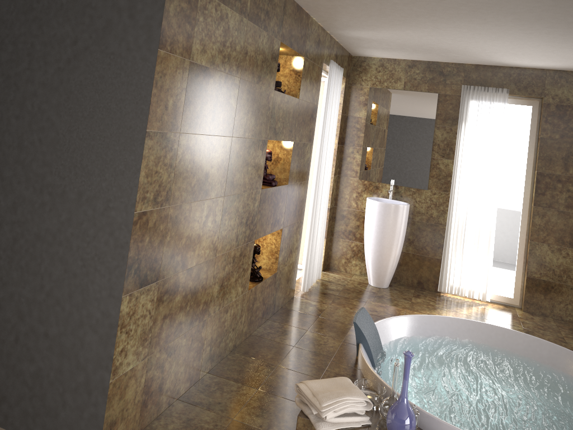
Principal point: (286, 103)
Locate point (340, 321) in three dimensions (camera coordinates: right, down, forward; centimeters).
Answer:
(45, 181, 402)

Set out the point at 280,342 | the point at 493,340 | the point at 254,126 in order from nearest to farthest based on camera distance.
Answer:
the point at 254,126
the point at 280,342
the point at 493,340

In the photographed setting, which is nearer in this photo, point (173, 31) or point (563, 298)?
point (173, 31)

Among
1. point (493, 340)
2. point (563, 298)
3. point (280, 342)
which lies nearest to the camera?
point (280, 342)

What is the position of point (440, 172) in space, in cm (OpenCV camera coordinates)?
(169, 76, 530)

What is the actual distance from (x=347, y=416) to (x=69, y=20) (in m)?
2.33

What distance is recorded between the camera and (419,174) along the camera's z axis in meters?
5.36

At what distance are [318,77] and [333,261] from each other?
234cm

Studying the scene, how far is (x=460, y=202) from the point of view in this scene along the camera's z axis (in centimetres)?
516

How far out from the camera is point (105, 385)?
2.05m

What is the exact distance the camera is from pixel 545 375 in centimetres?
331

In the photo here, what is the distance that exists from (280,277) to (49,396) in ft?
7.06

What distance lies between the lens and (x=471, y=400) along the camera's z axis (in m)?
2.82

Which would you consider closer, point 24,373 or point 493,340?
point 24,373

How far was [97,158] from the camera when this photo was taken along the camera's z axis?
2.17 m

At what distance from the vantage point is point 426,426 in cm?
239

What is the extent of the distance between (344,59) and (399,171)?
1.40 meters

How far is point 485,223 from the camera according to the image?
200 inches

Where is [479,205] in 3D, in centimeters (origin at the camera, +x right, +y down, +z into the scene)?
(205, 108, 513)

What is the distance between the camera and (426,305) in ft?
15.5

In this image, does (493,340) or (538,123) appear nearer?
(493,340)

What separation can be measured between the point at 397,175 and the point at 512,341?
2077mm

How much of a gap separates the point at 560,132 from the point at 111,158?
4.56m
